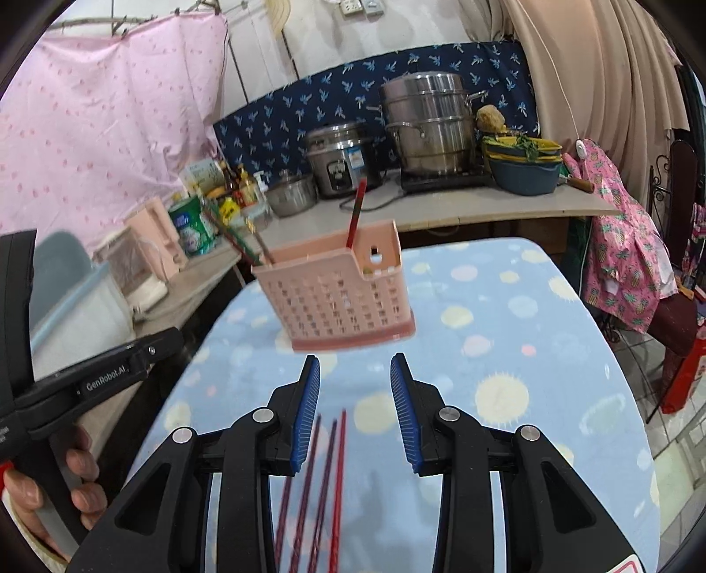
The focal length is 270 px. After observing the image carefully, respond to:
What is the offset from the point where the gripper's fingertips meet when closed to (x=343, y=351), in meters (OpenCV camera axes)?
(-0.018, 0.040, 0.249)

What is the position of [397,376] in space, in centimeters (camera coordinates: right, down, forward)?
(1.7, 3.2, 10.5)

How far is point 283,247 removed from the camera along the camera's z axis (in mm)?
373

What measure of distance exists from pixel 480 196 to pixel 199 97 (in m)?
1.24

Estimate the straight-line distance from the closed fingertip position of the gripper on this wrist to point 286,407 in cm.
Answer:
5.1

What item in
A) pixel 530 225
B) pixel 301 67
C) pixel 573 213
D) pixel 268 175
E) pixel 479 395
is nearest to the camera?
pixel 479 395

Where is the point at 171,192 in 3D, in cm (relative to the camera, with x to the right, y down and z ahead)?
(-74.3, -42.0, 87.0)

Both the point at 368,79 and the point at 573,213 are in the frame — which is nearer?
the point at 573,213

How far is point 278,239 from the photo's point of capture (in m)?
0.75

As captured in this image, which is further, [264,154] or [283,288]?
[264,154]

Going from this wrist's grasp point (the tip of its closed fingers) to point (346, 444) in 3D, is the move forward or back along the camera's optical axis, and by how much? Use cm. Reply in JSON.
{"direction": "forward", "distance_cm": 13.1}

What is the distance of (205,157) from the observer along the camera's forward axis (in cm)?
105.7

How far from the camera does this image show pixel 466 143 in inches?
26.37

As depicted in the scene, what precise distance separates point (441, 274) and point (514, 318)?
0.542 feet

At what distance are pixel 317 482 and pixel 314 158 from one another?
0.91 metres

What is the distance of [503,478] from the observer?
0.199 feet

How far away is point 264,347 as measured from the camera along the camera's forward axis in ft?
1.42

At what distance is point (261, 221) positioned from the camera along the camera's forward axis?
2.814ft

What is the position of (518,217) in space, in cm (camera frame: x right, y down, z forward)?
(38.2, -18.4, 53.7)

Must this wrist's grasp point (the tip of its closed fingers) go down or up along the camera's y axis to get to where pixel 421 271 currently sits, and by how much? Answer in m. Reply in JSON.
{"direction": "up", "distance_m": 0.082}

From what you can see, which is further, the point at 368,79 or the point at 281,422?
the point at 368,79

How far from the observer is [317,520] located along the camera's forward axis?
0.19 m

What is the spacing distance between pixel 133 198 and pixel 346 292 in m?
0.89

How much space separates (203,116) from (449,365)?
136.4 centimetres

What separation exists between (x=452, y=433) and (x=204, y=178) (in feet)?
4.34

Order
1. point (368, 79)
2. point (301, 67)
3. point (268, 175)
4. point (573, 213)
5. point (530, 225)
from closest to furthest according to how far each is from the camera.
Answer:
1. point (573, 213)
2. point (530, 225)
3. point (368, 79)
4. point (301, 67)
5. point (268, 175)

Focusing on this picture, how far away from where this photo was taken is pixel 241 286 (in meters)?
0.77
